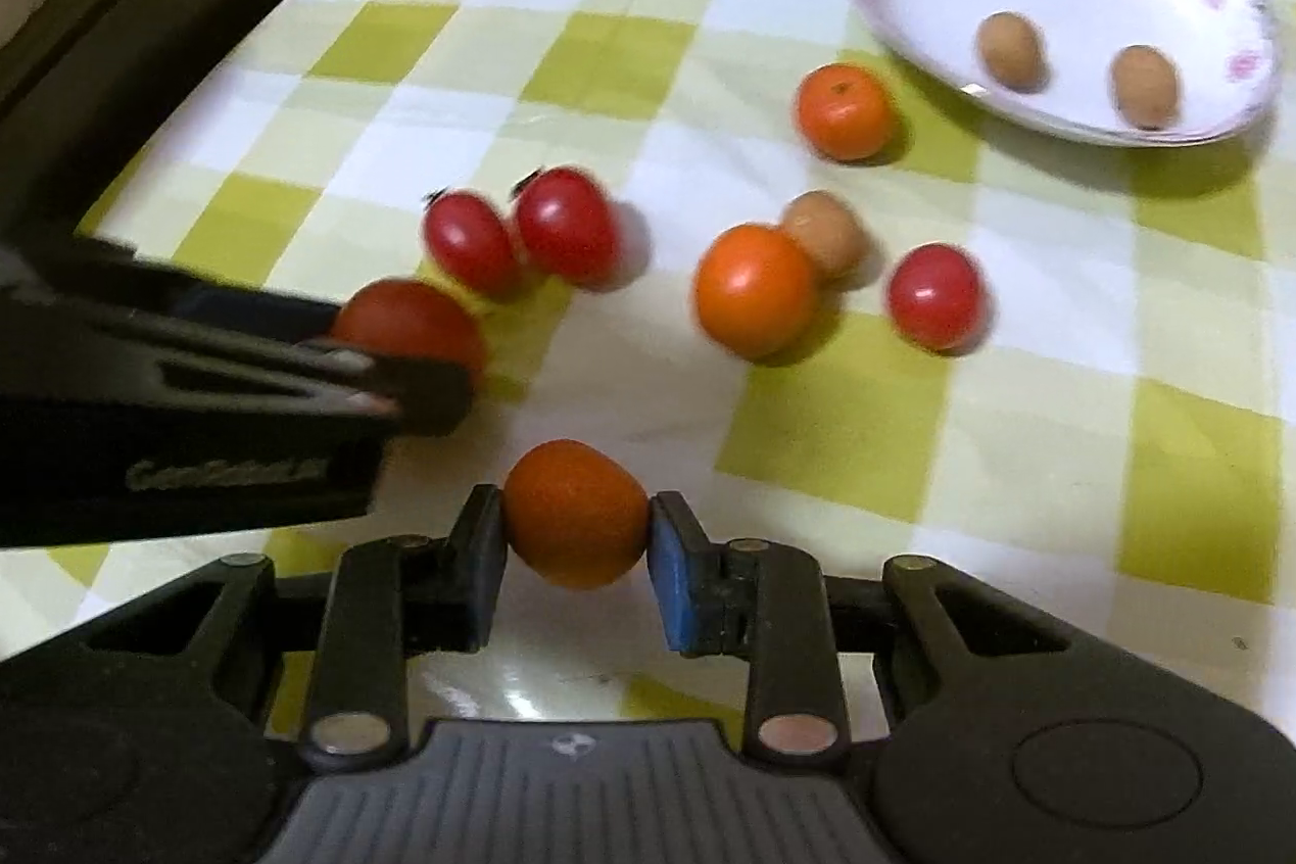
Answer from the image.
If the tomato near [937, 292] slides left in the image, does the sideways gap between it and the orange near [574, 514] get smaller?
Yes.
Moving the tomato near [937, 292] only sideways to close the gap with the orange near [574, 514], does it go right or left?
Left.
